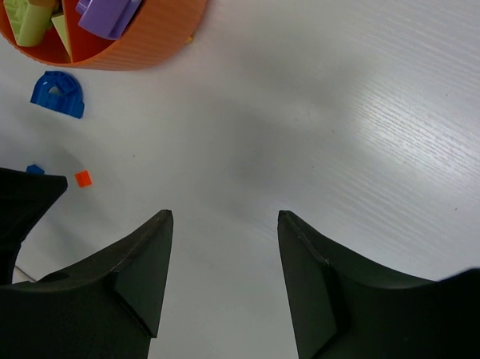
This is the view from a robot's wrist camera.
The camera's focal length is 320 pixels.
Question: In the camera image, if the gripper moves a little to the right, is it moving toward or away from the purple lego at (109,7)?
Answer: Away from.

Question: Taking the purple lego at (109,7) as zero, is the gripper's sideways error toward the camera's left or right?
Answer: Right.

